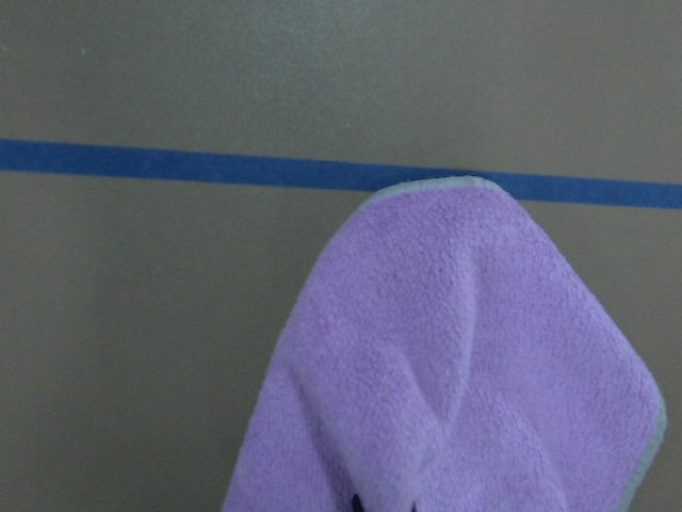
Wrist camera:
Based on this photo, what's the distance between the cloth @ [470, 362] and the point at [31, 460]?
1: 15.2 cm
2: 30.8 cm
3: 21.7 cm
1

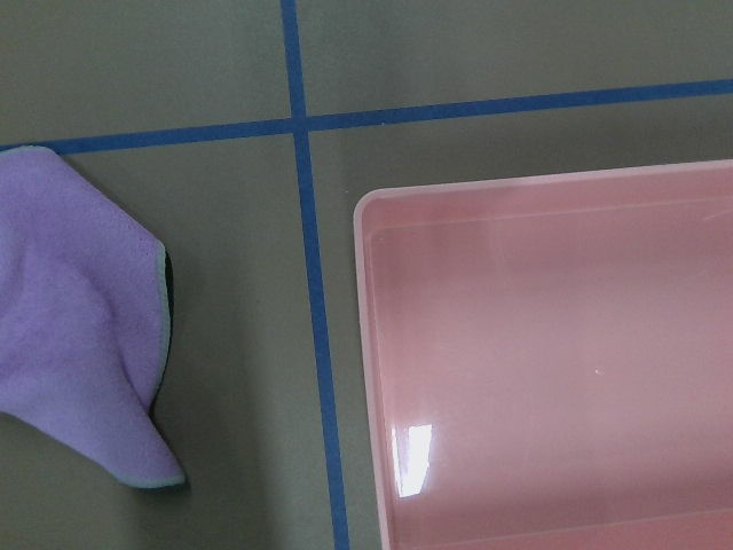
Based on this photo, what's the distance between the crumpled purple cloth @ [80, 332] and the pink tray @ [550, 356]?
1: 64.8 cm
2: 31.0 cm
2

